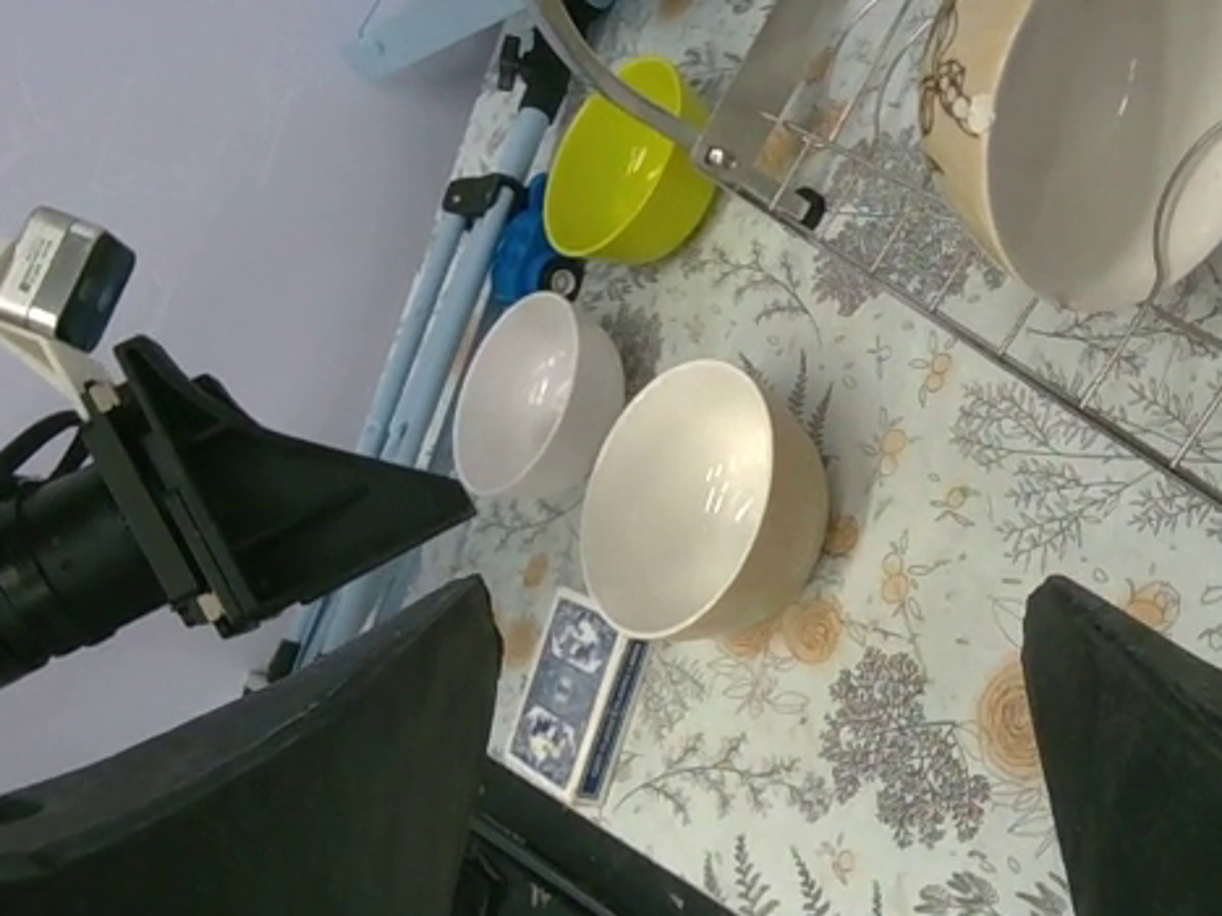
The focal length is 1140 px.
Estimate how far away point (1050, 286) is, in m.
0.32
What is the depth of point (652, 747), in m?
0.51
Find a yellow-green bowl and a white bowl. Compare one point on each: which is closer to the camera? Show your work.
Yellow-green bowl: pixel (618, 150), depth ~ 63.5 cm
White bowl: pixel (702, 498), depth ~ 51.0 cm
Comparison: 51.0 < 63.5
Answer: white bowl
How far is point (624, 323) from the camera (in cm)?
62.7
